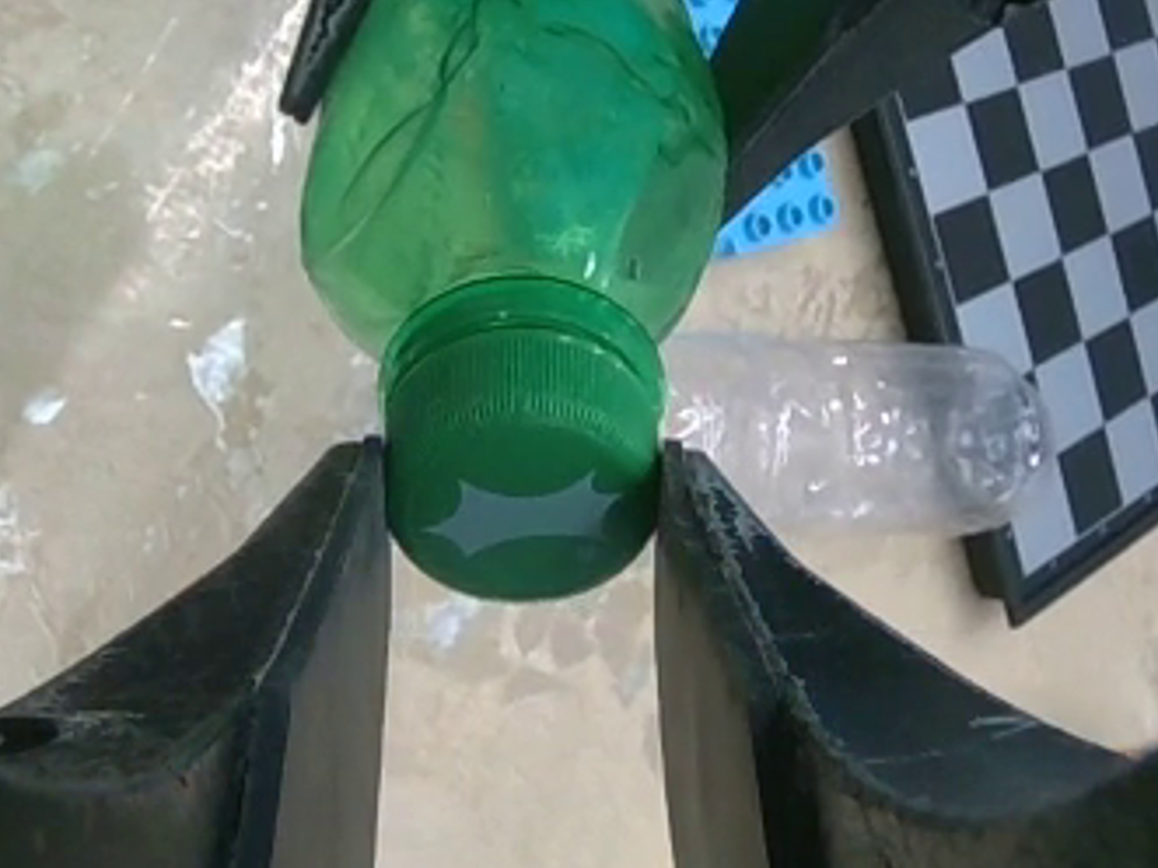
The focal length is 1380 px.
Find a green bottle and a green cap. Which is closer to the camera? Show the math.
Green bottle: at (523, 152), depth ≈ 16.5 cm
Green cap: at (523, 379), depth ≈ 13.9 cm
Depths: 13.9 < 16.5
Closer to the camera: green cap
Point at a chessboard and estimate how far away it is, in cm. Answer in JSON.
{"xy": [1082, 173], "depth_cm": 56.3}
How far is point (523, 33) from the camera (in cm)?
17.6
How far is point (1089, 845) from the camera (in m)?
0.032
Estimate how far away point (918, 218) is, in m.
0.502
